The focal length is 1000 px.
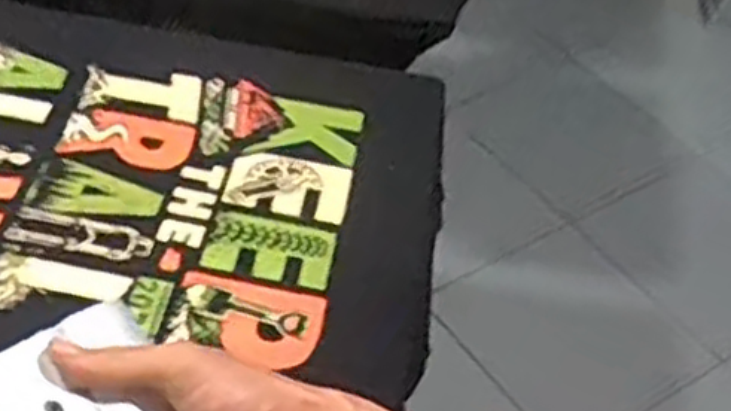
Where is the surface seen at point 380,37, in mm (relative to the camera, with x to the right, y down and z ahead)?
(12, -167, 1027)

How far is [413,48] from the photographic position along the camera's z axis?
3.385 ft

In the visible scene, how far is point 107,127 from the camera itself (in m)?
0.810

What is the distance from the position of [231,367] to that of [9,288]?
0.953 ft

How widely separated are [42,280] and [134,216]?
8.8 cm

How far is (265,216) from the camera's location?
2.514ft

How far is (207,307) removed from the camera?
0.693 meters

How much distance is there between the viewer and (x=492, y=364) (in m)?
2.234

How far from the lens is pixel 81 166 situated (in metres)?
0.775

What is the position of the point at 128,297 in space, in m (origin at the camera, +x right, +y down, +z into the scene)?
(-0.169, 0.065, 0.696)

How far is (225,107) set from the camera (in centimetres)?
84.1

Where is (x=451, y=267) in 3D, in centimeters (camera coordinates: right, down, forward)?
(16.9, 12.7, 205.7)

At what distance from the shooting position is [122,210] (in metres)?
0.746

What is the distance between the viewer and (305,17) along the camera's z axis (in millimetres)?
1013
